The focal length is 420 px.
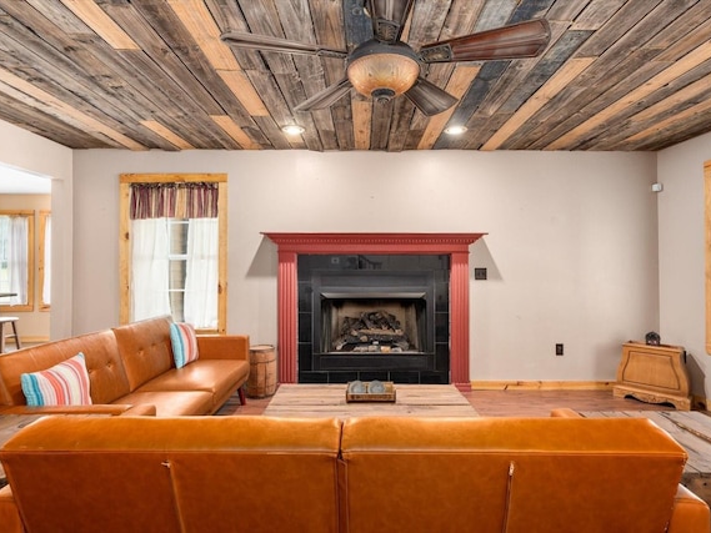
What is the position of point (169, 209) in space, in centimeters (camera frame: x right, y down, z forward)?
(-191, -59, 438)

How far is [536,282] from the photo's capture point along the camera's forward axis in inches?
171

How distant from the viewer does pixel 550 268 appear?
433 cm

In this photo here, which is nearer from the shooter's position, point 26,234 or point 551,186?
point 551,186

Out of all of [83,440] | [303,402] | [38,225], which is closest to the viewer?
[83,440]

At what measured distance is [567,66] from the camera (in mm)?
2443

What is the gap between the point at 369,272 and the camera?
4.28 m

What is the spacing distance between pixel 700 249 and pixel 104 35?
4814 millimetres

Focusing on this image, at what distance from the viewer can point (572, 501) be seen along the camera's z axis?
3.57 feet

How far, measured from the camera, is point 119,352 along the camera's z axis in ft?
9.61

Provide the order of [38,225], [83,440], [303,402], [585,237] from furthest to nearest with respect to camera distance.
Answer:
[38,225] > [585,237] > [303,402] > [83,440]

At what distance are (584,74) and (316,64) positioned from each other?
64.3 inches

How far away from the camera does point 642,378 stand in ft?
13.0

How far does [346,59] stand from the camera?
5.88ft

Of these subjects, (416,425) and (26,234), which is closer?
(416,425)

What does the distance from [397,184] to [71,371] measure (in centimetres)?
318

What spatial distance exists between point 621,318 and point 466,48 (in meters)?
3.77

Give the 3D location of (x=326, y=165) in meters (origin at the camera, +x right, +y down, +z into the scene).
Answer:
(-0.29, -1.05, 4.37)

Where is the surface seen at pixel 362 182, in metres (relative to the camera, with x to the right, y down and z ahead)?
(0.08, -0.87, 4.37)

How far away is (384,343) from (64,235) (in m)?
3.41

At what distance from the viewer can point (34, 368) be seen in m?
2.29

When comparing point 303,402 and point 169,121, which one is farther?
point 169,121

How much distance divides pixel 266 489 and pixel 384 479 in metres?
0.31
